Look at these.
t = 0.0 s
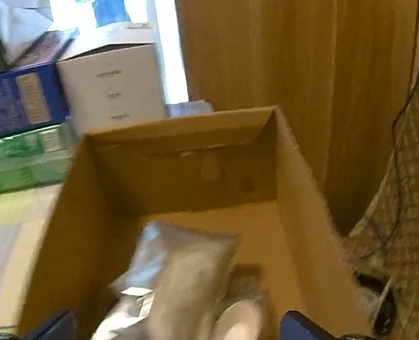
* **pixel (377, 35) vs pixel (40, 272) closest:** pixel (40, 272)
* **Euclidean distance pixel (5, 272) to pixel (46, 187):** 17 centimeters
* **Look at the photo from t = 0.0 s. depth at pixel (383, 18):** 71 centimeters
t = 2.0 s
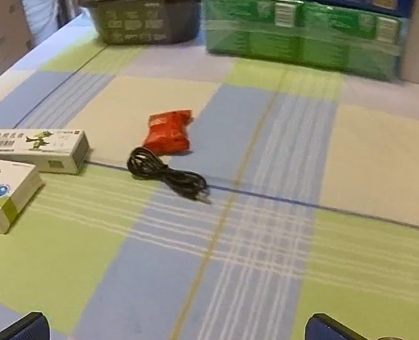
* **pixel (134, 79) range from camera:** 51 centimeters
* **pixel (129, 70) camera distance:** 53 centimeters
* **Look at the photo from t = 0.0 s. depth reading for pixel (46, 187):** 56 centimeters
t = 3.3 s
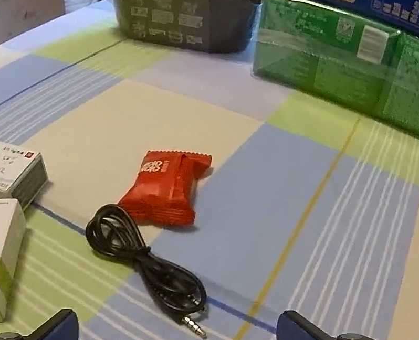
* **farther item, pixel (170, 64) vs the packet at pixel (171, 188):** pixel (170, 64)
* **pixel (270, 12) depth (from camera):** 35 centimeters
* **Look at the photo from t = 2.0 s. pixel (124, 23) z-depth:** 56 centimeters
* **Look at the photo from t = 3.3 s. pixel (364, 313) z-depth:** 20 centimeters
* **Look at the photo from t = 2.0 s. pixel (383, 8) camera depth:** 43 centimeters
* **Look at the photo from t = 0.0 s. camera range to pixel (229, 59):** 71 centimeters
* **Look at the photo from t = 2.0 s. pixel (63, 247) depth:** 31 centimeters
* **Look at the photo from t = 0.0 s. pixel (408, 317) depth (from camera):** 67 centimeters
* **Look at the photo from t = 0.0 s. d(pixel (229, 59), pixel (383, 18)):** 33 centimeters
